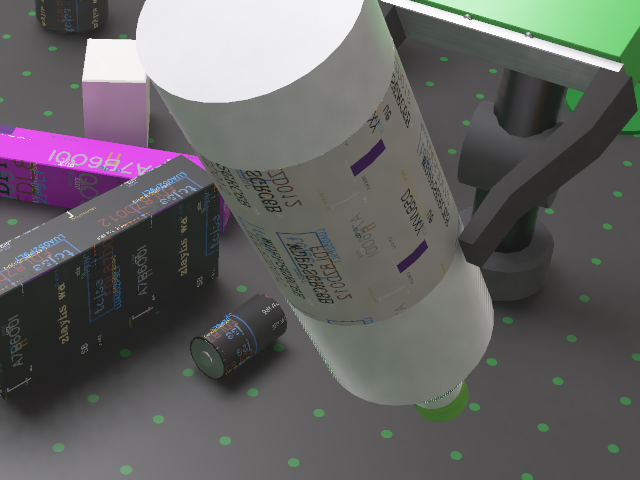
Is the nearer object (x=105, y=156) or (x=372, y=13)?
(x=372, y=13)

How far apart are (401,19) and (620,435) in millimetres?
351

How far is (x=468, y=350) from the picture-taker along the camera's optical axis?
63.1 centimetres

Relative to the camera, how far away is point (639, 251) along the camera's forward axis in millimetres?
1033

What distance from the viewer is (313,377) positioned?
2.963 ft

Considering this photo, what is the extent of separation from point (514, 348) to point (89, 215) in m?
0.31

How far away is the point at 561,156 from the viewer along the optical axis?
0.59 metres

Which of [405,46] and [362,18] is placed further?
[405,46]

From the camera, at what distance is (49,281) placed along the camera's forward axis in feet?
2.76

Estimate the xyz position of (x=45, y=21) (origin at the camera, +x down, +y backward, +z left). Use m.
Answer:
(-0.197, -1.218, 0.248)

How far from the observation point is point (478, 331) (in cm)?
63.3

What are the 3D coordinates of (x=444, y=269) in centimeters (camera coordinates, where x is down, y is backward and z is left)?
(1.3, -58.3, -5.4)

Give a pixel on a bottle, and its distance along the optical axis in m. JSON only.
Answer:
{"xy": [330, 184], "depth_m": 0.504}

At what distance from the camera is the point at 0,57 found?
1.19m

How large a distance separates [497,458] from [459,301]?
11.02 inches

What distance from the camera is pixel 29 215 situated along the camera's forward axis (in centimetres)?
101.7

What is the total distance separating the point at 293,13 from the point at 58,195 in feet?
1.89

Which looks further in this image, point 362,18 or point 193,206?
point 193,206
